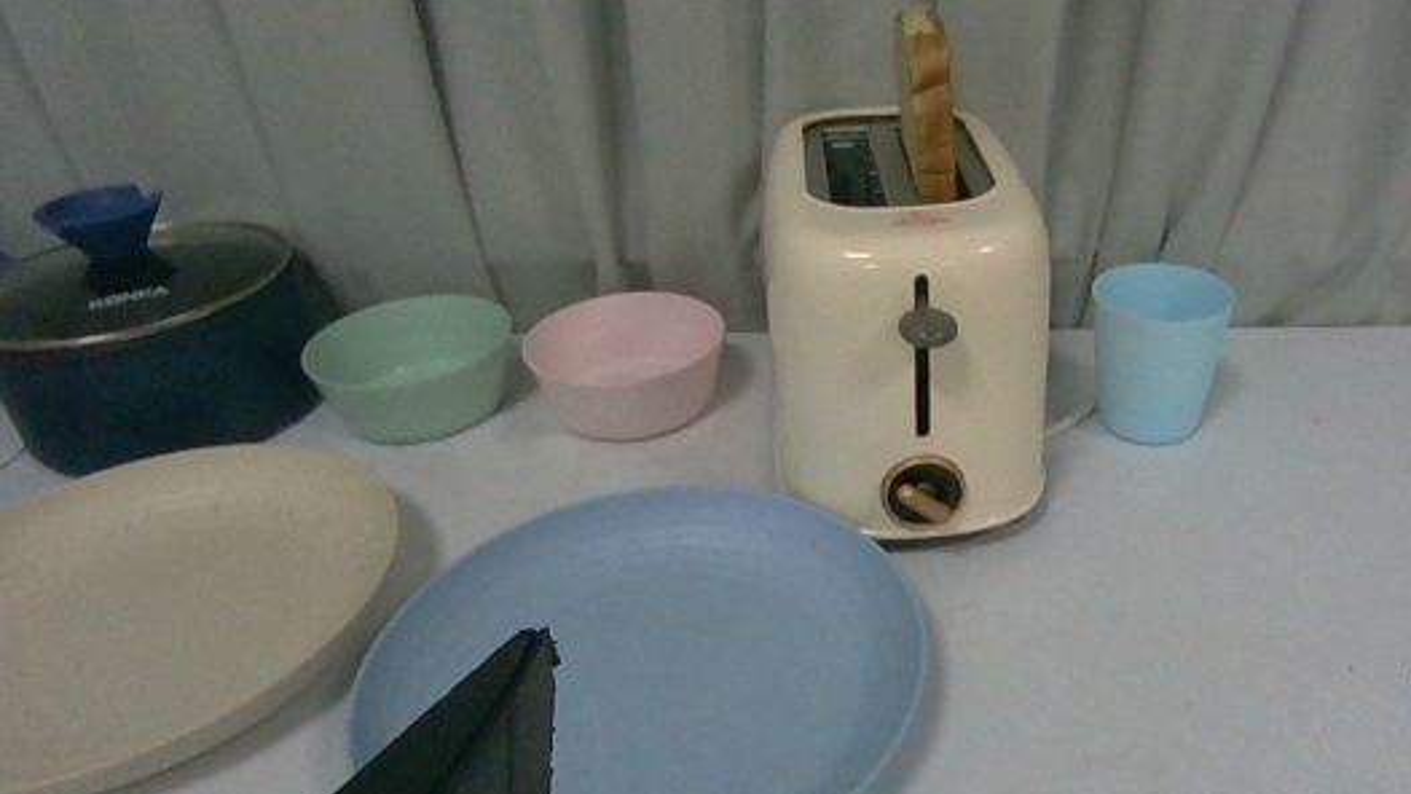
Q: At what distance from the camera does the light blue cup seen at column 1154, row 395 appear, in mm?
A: ~583 mm.
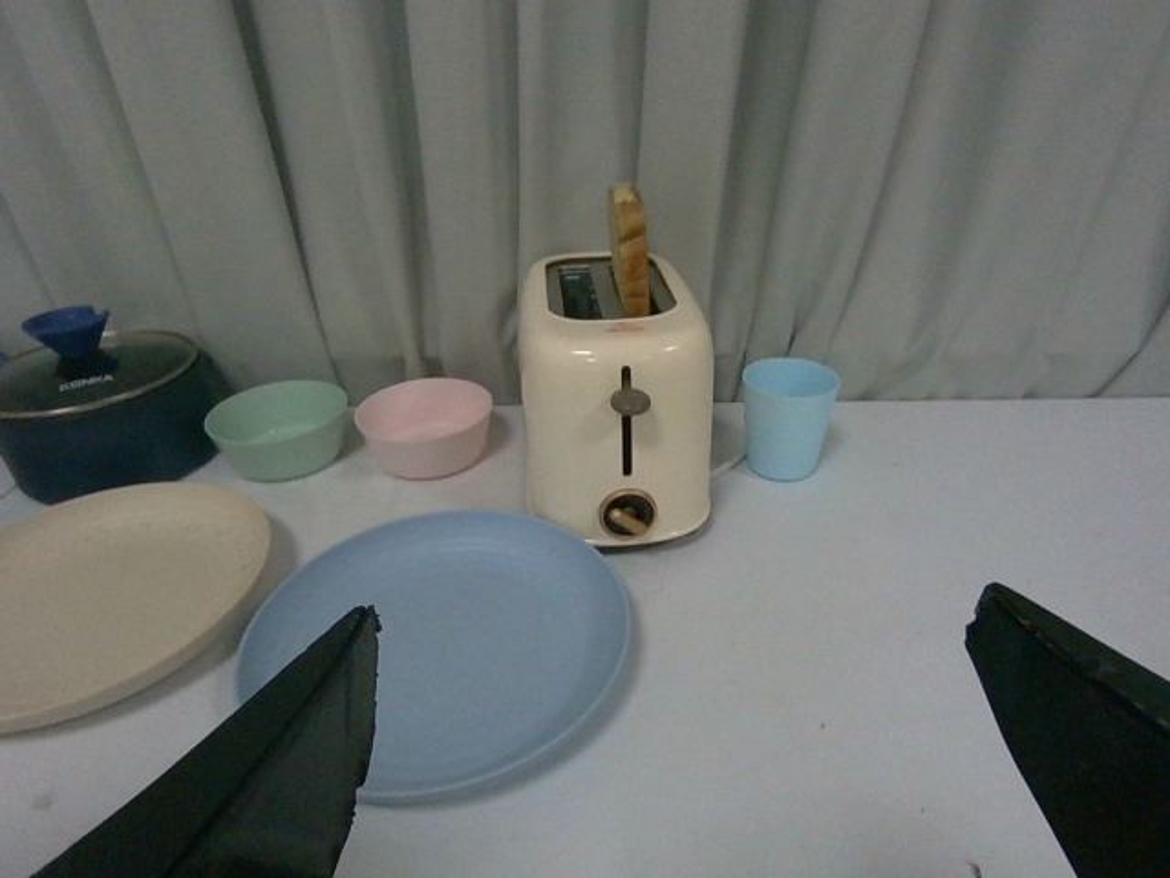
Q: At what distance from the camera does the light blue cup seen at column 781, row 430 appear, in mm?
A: ~575 mm.
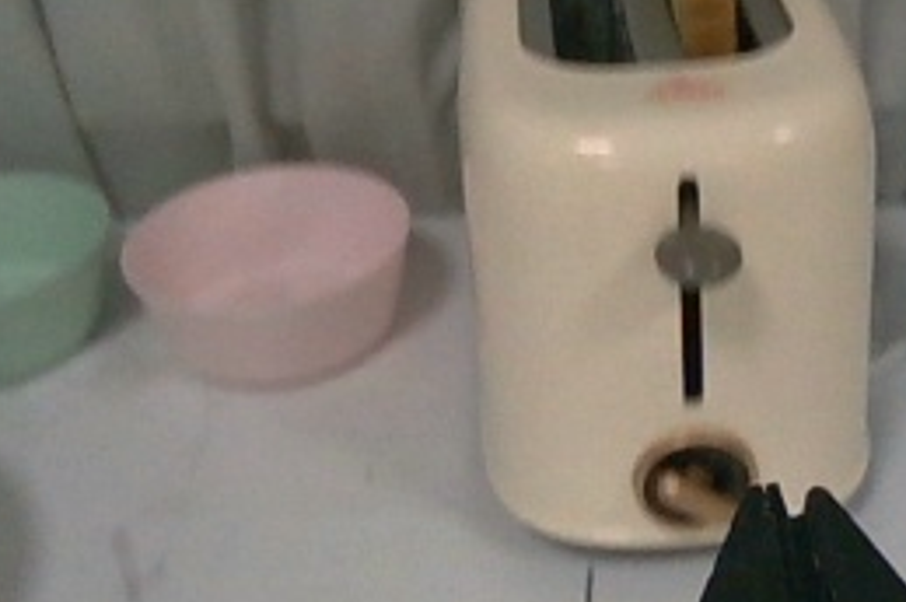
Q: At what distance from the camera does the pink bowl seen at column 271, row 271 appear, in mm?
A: ~624 mm.
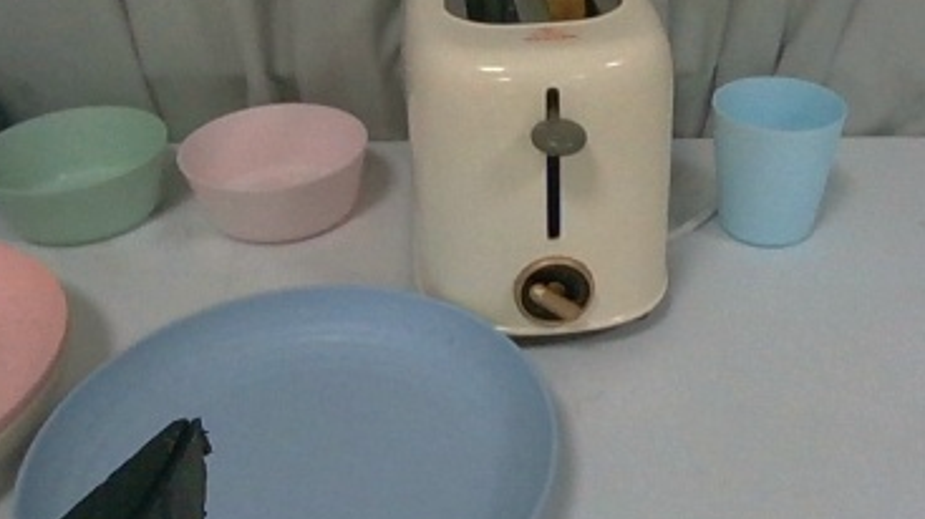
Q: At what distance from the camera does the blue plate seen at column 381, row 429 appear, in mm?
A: ~470 mm.
